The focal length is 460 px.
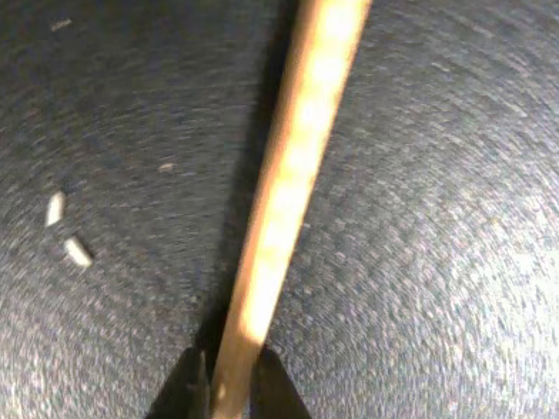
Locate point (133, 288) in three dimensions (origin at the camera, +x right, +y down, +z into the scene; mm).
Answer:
(-29, 16, 90)

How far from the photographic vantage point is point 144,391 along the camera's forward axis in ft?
0.320

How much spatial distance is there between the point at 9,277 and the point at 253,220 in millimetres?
50

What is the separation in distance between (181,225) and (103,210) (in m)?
0.015

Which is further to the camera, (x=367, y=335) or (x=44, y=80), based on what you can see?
(x=367, y=335)

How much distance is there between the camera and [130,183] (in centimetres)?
8.3

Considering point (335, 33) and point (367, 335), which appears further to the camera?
point (367, 335)

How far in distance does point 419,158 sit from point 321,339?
0.041 meters

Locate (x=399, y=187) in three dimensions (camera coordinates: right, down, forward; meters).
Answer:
(0.022, -0.004, 0.089)

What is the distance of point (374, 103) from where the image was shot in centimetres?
8.4

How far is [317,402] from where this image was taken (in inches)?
4.05

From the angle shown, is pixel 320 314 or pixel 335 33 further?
pixel 320 314

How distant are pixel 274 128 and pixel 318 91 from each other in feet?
0.034

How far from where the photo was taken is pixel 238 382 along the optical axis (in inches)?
3.58

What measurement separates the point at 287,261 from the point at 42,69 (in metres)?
0.055

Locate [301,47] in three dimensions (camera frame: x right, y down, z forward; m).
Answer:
(0.003, -0.026, 0.076)

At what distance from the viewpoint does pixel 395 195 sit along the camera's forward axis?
0.090m

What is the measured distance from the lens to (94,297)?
8.9 cm

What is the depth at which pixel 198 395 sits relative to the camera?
0.075m

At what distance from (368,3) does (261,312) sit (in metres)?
0.057

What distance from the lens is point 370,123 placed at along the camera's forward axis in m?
0.085
